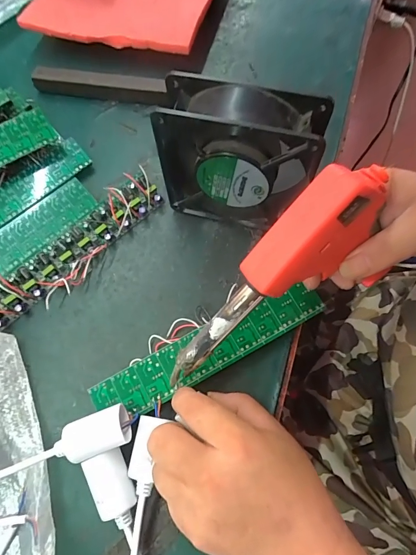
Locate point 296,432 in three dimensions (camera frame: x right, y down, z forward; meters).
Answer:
(0.103, 0.182, 0.397)

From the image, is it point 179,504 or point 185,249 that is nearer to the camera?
point 179,504

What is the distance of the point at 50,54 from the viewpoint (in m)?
0.409

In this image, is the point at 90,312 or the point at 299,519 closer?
the point at 299,519

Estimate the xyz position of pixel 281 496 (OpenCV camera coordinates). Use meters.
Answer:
(0.043, 0.129, 0.198)

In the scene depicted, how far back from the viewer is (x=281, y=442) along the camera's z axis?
220 mm

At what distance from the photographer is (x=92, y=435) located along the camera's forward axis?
242mm

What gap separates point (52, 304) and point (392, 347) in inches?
12.72

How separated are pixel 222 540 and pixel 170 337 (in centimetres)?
15.0

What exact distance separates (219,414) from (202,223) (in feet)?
0.622

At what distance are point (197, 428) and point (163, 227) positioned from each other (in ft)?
0.649

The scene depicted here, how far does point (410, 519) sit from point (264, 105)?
1.289 feet

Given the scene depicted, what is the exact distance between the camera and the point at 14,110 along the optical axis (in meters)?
0.362

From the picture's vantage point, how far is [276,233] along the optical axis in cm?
20.6

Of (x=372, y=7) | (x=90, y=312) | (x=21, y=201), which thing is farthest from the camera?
(x=372, y=7)

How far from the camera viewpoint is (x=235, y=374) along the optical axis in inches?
11.53

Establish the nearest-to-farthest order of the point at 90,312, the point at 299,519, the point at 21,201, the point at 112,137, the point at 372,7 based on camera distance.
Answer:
the point at 299,519, the point at 90,312, the point at 21,201, the point at 112,137, the point at 372,7

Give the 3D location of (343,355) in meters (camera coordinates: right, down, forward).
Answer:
(0.155, 0.090, 0.396)

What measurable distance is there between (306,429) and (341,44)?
44.8 cm

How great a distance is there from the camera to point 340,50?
412 millimetres

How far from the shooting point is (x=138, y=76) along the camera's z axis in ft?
1.267

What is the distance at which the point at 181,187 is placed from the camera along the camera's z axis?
0.319 metres

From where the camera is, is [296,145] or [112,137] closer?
[296,145]
